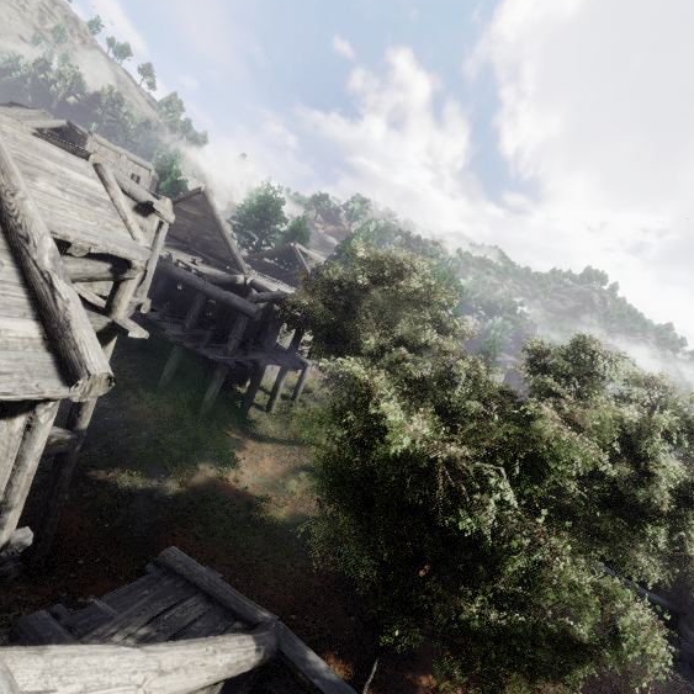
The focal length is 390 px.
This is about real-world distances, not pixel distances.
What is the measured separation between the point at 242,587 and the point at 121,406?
8406mm

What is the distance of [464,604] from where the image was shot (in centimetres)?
654

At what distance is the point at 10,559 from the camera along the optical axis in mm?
5785

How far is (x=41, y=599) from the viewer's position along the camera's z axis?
29.3 ft

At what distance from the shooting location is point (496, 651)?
6.04m

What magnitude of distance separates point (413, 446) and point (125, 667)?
11.9ft

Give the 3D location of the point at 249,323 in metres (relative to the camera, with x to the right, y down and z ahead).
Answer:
(-4.85, -1.18, 19.79)

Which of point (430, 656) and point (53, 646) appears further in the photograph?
point (430, 656)

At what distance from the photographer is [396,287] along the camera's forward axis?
1566 centimetres

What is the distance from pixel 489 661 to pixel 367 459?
3421mm

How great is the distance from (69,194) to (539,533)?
10.4 metres

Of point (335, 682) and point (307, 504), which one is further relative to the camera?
point (307, 504)

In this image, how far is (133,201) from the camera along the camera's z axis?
1025 cm

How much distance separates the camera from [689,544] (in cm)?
1064

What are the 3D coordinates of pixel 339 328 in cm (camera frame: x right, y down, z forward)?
(-25, -67, 1423)

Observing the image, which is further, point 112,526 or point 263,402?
point 263,402

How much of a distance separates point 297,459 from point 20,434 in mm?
12404

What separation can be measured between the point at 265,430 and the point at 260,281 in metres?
7.14

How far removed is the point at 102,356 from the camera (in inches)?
210

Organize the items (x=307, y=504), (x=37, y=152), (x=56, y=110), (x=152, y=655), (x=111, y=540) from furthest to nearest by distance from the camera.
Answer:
(x=56, y=110), (x=307, y=504), (x=111, y=540), (x=37, y=152), (x=152, y=655)

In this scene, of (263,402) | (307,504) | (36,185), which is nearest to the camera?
(36,185)

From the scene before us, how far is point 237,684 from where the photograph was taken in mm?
5256

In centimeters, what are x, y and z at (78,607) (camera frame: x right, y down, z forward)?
(-598, 579, 903)
